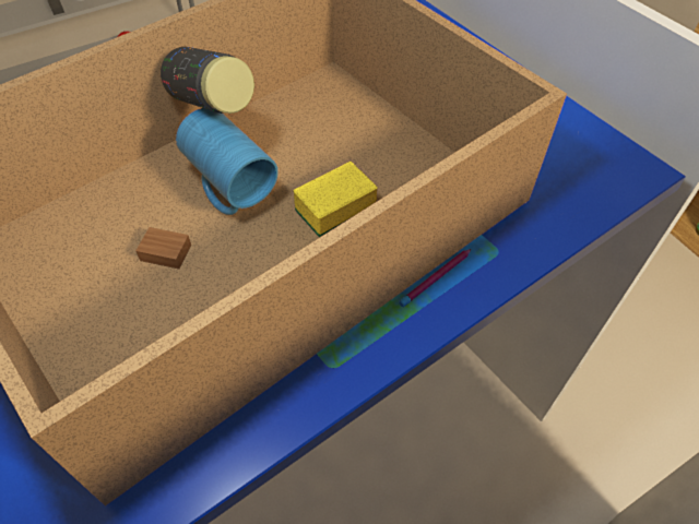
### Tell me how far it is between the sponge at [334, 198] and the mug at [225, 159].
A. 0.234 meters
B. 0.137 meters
B

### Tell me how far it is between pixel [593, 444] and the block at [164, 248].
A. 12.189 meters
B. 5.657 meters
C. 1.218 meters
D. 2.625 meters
C

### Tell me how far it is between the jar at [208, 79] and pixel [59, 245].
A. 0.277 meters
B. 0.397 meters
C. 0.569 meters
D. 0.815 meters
A

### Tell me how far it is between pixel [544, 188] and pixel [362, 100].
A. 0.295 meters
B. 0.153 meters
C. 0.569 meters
A

